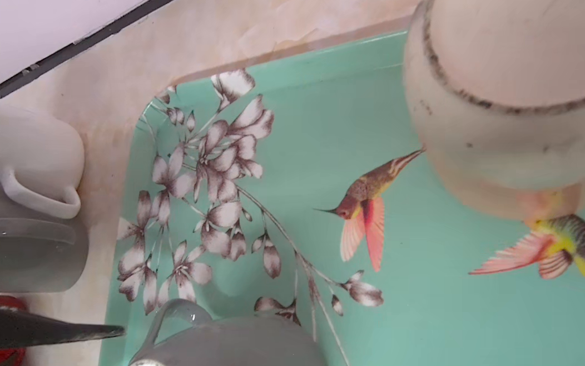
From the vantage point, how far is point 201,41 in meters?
0.34

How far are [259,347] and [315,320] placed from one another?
0.183 ft

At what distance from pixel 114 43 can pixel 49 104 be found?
12.6 centimetres

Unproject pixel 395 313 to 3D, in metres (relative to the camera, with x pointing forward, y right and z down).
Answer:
(0.211, 0.056, 0.069)

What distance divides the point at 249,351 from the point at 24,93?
19.77 inches

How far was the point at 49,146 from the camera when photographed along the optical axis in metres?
0.35

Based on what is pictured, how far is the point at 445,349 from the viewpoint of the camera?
0.20 meters

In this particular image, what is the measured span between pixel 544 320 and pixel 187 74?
30.7 centimetres

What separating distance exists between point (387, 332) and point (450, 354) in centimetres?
3.2

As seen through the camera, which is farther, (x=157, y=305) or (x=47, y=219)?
(x=47, y=219)

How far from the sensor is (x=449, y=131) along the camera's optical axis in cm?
13.7

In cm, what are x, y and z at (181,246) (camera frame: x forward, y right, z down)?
(29.5, -9.3, 4.9)

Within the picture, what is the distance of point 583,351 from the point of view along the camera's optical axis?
0.569ft

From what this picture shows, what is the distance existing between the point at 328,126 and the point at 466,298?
0.420ft

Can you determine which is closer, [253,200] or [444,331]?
[444,331]

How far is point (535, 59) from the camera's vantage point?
122mm

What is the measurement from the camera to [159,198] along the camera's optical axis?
1.049 feet

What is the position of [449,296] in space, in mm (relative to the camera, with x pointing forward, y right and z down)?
(202, 81, 57)

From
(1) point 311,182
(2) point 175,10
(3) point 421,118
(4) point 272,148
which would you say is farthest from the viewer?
(2) point 175,10

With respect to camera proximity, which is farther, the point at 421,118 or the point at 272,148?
the point at 272,148

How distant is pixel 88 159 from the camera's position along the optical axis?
389 mm

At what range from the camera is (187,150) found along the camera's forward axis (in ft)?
1.04

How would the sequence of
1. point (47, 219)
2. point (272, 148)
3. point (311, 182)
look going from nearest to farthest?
point (311, 182) → point (272, 148) → point (47, 219)
